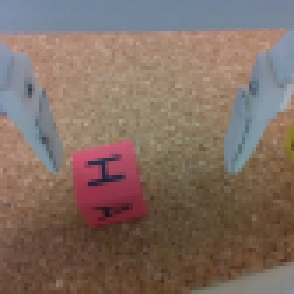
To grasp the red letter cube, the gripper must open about 3 centimeters.
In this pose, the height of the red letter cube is 3 centimeters.
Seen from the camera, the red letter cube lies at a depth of 19 centimeters.
